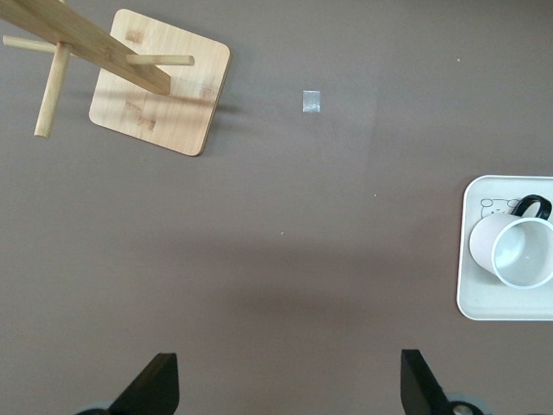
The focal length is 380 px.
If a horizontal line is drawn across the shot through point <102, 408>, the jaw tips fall above it.
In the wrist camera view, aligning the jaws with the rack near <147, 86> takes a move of 204 millimetres left and 199 millimetres up.
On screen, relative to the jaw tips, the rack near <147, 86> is higher.
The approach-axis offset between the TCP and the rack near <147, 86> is 330 millimetres.
